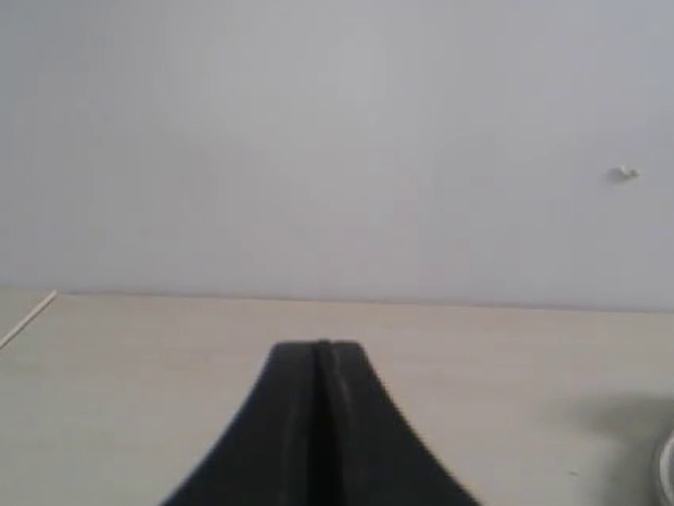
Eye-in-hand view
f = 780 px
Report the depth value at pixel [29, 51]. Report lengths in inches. 25.0 in
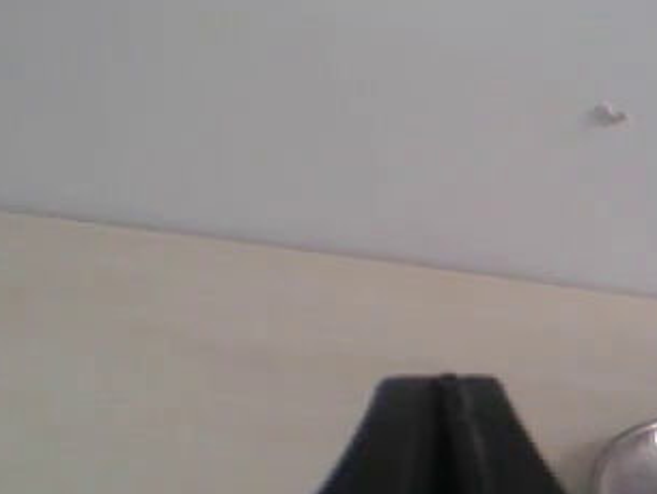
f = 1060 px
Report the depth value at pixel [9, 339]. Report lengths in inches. 22.7 in
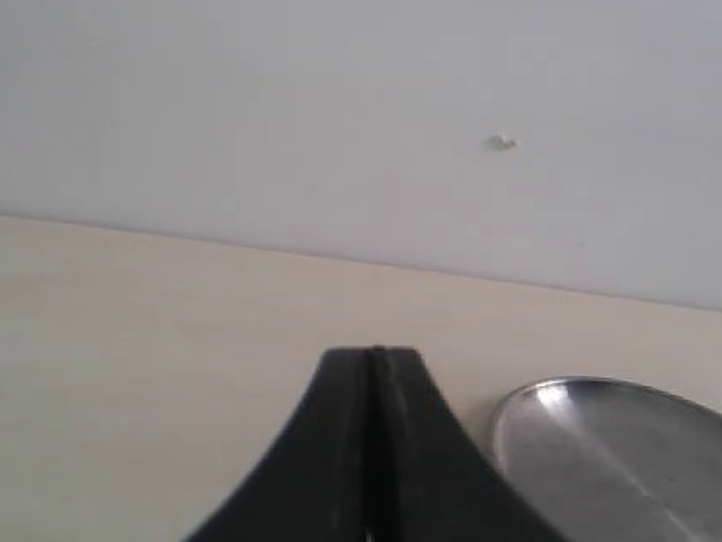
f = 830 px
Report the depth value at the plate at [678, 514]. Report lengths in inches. 18.6 in
